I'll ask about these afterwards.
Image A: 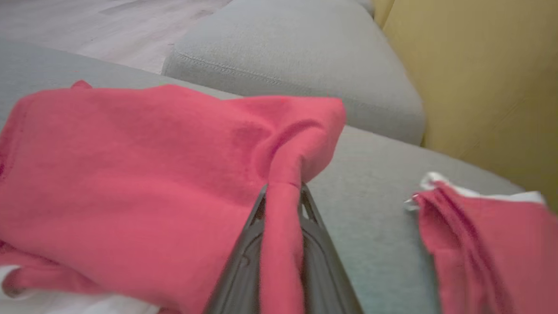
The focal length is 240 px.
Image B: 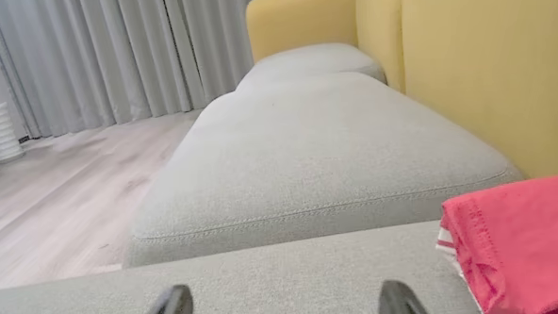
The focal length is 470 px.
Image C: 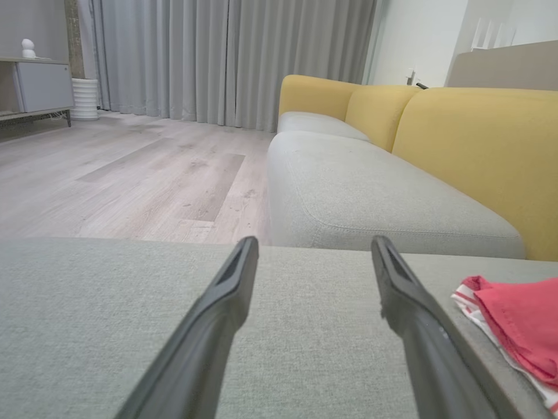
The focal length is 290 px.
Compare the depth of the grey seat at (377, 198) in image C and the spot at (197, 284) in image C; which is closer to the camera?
spot at (197, 284) in image C
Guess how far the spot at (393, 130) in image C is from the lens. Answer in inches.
61.6
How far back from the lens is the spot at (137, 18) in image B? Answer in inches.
145.0
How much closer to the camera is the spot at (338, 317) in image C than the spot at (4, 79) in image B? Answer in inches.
141.1
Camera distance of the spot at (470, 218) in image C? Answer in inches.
23.7
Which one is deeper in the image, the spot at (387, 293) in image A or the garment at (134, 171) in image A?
spot at (387, 293) in image A
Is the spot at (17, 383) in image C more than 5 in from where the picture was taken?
yes
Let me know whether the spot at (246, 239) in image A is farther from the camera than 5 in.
no
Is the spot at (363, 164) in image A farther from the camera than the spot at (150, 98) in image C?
no
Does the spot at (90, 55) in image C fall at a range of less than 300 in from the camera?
yes
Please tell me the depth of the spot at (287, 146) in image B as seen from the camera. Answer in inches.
29.3
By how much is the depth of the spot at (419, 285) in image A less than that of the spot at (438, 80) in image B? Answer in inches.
38.0
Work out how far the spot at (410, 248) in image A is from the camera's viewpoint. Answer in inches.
6.8
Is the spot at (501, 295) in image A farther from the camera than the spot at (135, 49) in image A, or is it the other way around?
spot at (135, 49) in image A
